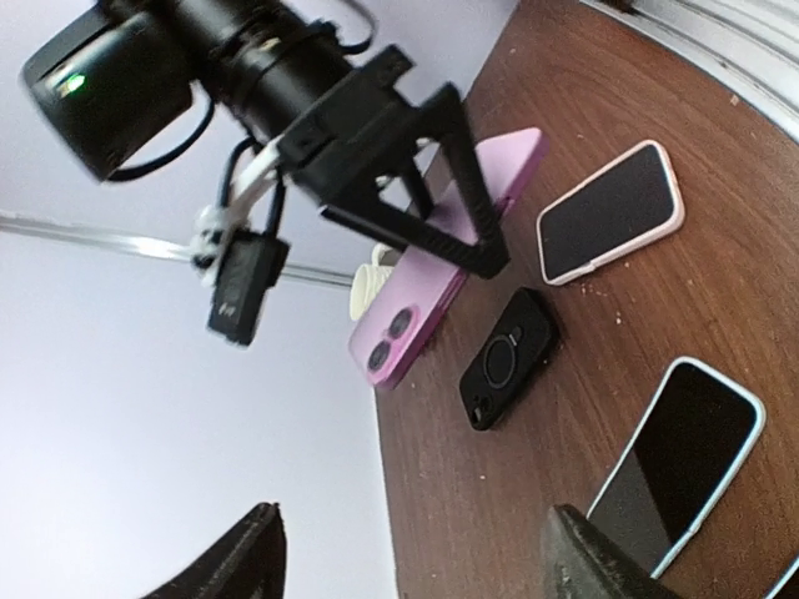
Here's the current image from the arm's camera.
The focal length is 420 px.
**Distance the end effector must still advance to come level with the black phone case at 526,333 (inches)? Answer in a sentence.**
In the gripper's forward direction, the gap from the tips to the black phone case at 526,333 measures 11.0 inches.

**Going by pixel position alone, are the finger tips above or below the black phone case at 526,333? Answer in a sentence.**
The finger tips appear below the black phone case at 526,333 in the photo.

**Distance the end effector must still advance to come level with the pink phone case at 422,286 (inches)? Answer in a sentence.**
In the gripper's forward direction, the gap from the tips to the pink phone case at 422,286 measures 4.6 inches.

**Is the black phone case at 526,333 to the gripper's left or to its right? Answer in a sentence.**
To bring the tool in line with the black phone case at 526,333, nudge it right.

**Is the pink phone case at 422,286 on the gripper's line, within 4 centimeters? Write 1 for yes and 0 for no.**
1

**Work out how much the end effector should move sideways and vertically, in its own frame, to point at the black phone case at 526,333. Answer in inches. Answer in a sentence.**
Move the gripper 4.1 inches to the right and 3.5 inches down.

